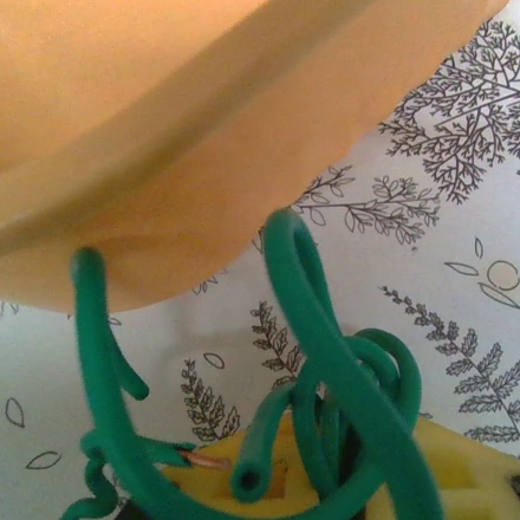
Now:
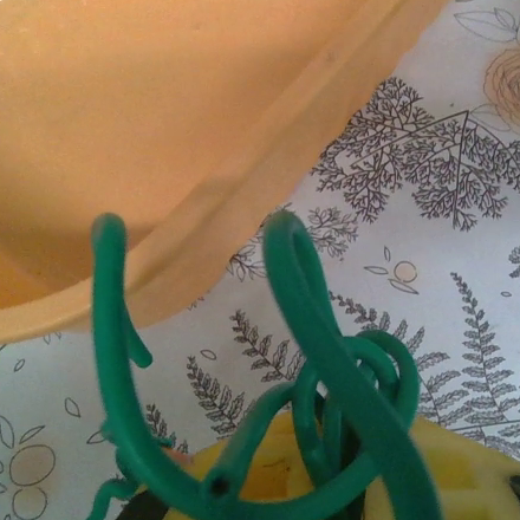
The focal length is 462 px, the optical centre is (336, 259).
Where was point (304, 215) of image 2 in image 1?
[367, 184]
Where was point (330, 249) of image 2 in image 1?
[399, 233]
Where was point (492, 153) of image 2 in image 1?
out of view
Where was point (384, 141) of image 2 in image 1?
[483, 99]
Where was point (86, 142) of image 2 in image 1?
[93, 63]
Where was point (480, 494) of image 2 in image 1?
on the gripper
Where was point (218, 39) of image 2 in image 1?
out of view
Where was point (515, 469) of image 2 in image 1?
on the gripper
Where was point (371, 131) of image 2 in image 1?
[466, 86]
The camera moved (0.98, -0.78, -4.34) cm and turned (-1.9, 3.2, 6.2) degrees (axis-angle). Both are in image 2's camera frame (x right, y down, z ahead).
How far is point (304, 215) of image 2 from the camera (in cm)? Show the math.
In image 1: (367, 184)
Lens distortion: small
Corrected for the turn = (367, 184) rotated by (1.9, -3.2, -6.2) degrees = (332, 167)
Shift in y = 167 − 215 = -48 px
Pixels from centre = 167 − 259 = -92 px
Depth = (focal length × move down − pixels from centre × move ahead) / shift = (462 × (-0.78) − (-92) × (-4.34)) / (-48) = (-360.36 − 399.28) / (-48) = -759.64 / (-48) = 15.8 cm
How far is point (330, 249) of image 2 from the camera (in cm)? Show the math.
In image 1: (399, 233)
Lens distortion: small
Corrected for the turn = (399, 233) rotated by (1.9, -3.2, -6.2) degrees = (369, 213)
Shift in x = 369 − 330 = 39 px
Pixels from centre = 369 − 336 = 33 px
Depth = (focal length × move right − pixels from centre × move ahead) / shift = (462 × 0.98 − 33 × (-4.34)) / 39 = (452.76 − (-143.22)) / 39 = 595.98 / 39 = 15.3 cm
